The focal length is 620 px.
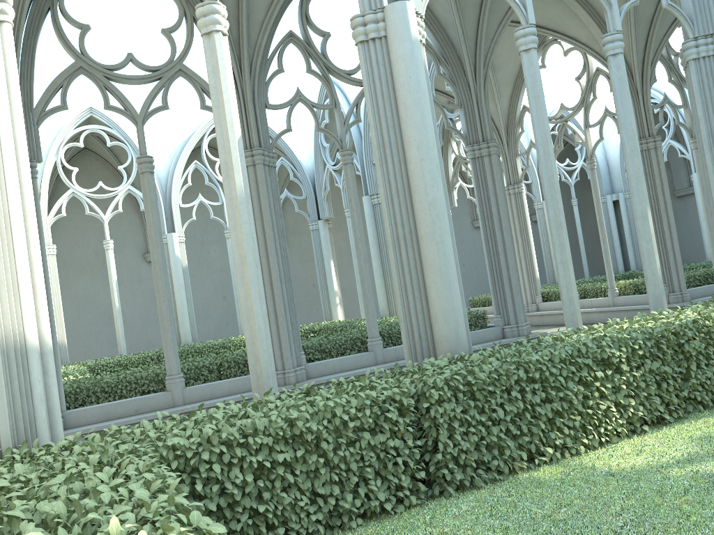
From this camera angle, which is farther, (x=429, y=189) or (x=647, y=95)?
(x=647, y=95)

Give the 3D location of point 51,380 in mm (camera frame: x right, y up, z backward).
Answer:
(-2093, -773, -4242)

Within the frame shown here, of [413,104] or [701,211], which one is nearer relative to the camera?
[413,104]

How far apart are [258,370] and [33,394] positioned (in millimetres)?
1571

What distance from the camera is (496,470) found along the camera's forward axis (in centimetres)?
450

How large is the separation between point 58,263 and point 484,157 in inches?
582

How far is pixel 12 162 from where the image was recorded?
4.22 m

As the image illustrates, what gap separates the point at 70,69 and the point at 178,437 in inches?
288

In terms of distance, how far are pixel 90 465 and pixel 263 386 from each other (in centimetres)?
184

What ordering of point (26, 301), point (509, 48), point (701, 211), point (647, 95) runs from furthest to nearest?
1. point (701, 211)
2. point (509, 48)
3. point (647, 95)
4. point (26, 301)

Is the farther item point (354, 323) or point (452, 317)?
point (354, 323)

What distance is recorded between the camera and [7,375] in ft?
12.8

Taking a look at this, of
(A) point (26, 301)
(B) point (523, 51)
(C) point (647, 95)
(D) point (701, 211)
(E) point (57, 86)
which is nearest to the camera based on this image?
(A) point (26, 301)

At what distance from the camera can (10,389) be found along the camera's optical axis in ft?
12.9

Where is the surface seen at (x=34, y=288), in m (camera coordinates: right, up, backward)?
(-2.22, -0.15, -4.25)

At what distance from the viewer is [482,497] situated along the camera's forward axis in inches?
164

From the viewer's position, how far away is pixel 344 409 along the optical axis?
13.2 feet

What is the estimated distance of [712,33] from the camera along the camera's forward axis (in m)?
7.55

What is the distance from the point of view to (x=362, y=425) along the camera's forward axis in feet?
13.4

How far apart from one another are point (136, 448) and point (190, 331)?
1406 cm

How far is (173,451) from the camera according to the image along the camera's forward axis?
363cm

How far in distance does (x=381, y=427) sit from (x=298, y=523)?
803 millimetres

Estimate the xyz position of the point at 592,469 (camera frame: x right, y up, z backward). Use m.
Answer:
(1.68, -1.44, -4.40)
